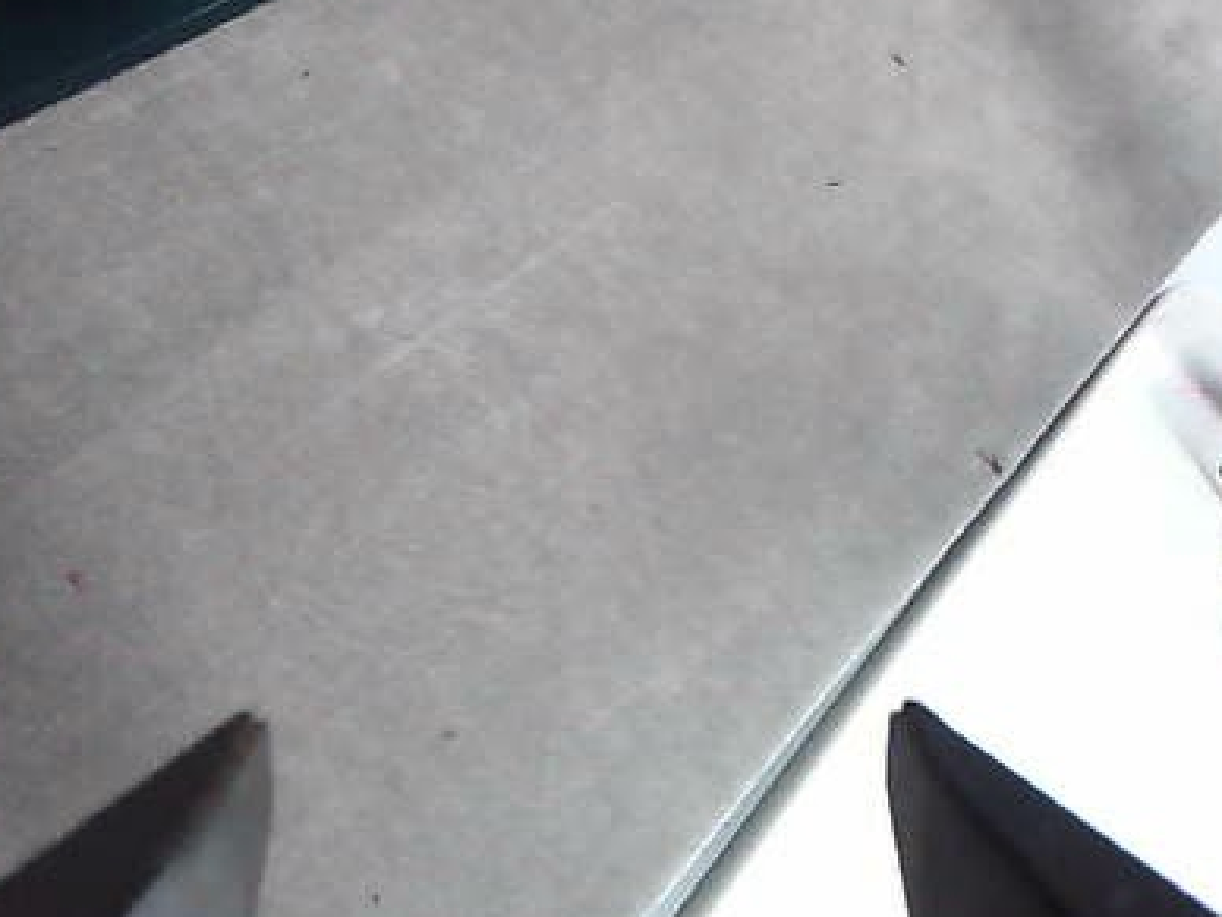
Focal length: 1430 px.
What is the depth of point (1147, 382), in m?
0.505
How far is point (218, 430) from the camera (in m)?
0.348
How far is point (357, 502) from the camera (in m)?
0.355
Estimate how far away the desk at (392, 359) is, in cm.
37.8
